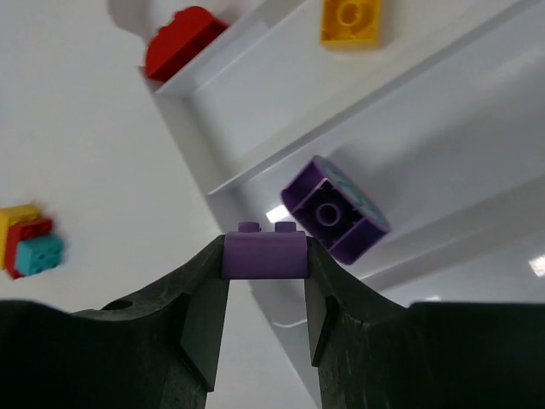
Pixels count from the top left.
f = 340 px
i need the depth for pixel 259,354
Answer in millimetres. Approximately 279 millimetres.
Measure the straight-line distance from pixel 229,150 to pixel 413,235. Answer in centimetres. Approximately 14.2 centimetres.
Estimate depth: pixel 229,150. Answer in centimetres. Approximately 25.3 centimetres.
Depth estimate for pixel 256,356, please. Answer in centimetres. Approximately 28.0 centimetres.
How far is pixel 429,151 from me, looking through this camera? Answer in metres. Approximately 0.200 metres.
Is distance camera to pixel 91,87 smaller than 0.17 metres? No.
